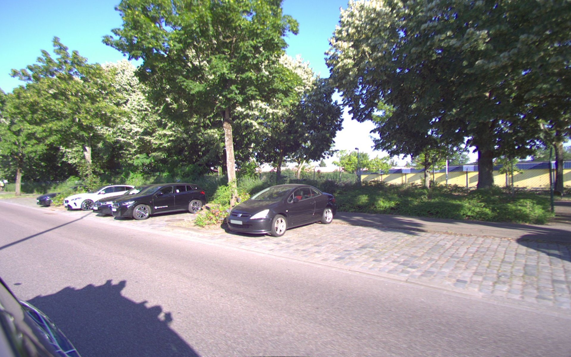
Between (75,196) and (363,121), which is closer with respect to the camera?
(363,121)

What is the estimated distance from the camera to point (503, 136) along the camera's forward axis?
11.1 metres

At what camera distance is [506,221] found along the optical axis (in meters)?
9.64

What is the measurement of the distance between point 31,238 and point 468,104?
1395 cm

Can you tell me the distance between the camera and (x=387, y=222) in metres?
9.94

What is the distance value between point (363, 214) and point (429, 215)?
97.6 inches

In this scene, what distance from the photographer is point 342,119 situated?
19639mm

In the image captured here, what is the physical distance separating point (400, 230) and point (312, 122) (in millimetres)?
12717

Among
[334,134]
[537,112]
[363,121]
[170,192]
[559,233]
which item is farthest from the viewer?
[334,134]

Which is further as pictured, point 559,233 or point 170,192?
point 170,192

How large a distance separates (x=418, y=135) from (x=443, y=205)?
421 centimetres

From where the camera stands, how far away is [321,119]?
58.5 feet

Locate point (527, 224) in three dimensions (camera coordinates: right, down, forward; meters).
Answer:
(7.28, 1.36, 8.77)

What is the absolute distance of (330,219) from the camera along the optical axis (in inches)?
415

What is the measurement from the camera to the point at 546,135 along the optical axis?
10896 mm

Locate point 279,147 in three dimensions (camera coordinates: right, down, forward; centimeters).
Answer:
(-7, -195, 1998)

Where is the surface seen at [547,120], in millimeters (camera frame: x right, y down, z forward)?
(9941, -2084, 11067)

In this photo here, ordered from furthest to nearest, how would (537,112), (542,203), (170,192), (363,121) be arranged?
(363,121) > (170,192) > (537,112) > (542,203)

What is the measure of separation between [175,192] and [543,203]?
14559 mm

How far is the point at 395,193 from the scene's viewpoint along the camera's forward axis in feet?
43.3

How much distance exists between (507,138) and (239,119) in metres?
15.2

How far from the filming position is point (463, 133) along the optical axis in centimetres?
1070

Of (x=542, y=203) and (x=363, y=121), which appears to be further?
(x=363, y=121)
